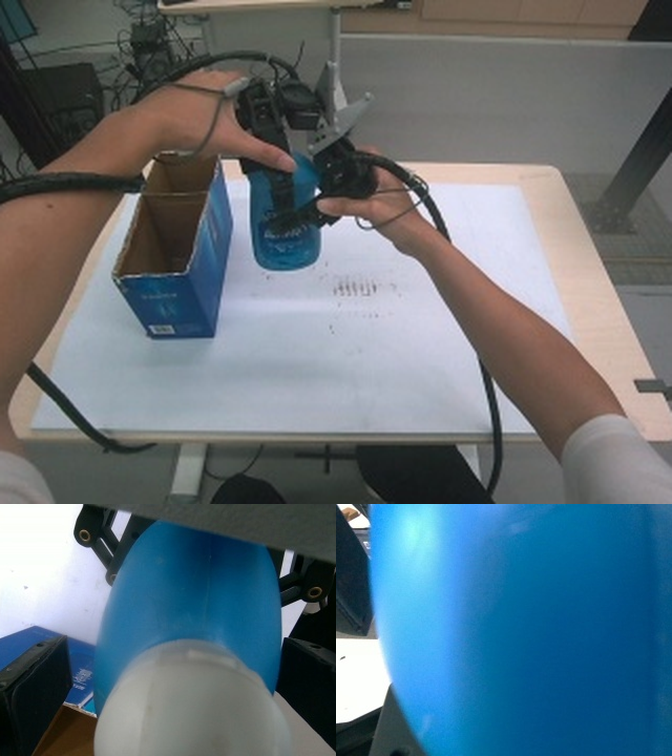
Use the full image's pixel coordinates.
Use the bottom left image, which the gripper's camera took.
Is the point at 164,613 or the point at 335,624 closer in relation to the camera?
the point at 164,613

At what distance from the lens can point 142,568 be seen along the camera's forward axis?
0.233 feet

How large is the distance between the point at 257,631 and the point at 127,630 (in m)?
0.038

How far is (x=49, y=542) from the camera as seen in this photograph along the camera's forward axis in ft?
1.070

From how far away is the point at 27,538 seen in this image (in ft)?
1.063

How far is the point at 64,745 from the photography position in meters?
0.277

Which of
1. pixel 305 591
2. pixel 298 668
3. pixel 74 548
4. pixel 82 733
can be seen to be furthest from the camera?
pixel 74 548

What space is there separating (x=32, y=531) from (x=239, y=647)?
372mm

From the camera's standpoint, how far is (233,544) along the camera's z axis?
71mm

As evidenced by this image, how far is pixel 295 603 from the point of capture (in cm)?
35.5

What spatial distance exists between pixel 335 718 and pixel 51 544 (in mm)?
373

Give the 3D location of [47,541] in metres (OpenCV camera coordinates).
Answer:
(-0.180, -0.133, 0.326)

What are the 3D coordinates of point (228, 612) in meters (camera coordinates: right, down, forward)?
(0.017, -0.005, 0.065)

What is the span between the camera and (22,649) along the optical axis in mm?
270

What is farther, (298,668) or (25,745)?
(298,668)

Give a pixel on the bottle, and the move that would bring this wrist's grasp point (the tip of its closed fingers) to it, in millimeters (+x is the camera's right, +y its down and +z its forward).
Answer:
(195,603), offset (6, -14, -49)

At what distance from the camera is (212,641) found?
6.1cm
